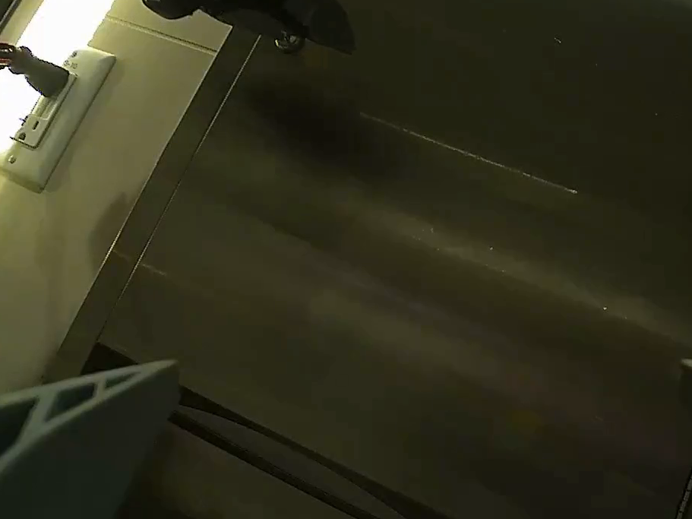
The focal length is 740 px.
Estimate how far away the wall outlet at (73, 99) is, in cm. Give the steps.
Real size ≈ 12.6 cm
Edges: (9, 178), (112, 54)
Apparent size = sqrt((112 - 9)^2 + (178 - 54)^2) = 161 px
Depth = focal length * real size / apparent size = 740 * 12.6 / 161 = 57.9 cm
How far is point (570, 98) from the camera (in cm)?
50.2
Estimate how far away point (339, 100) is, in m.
0.528
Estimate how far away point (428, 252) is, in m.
0.481
